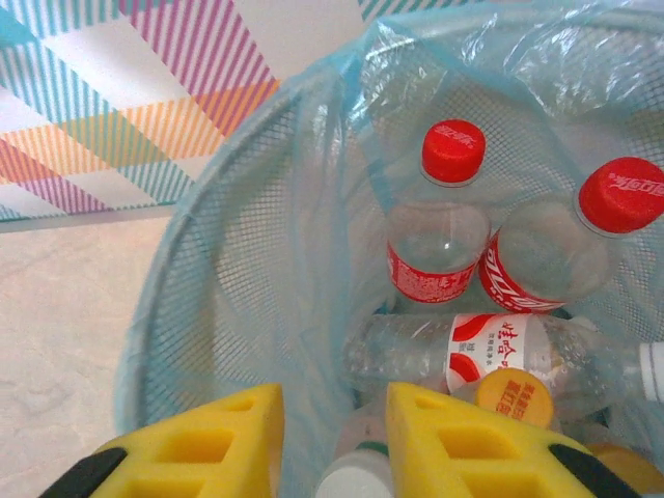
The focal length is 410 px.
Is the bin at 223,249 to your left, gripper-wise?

yes

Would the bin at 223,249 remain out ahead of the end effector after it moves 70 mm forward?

yes

